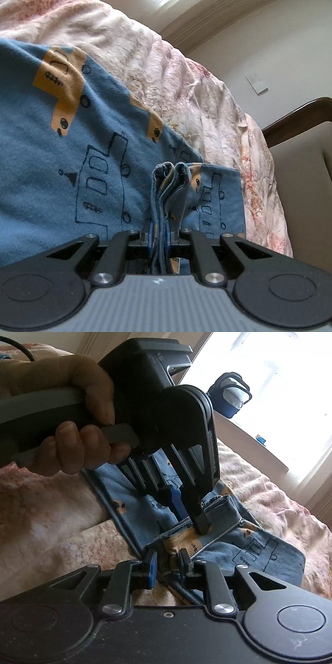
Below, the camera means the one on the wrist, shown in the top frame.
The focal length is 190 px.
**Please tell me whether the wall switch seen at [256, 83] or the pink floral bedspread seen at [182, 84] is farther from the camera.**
the wall switch

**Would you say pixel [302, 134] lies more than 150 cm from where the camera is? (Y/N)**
N

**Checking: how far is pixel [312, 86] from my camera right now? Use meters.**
around 0.838 m

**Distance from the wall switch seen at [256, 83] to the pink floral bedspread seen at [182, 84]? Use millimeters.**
around 1086 mm

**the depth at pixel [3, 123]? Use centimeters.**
around 7.9 cm

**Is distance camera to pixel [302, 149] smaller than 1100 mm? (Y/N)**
Y

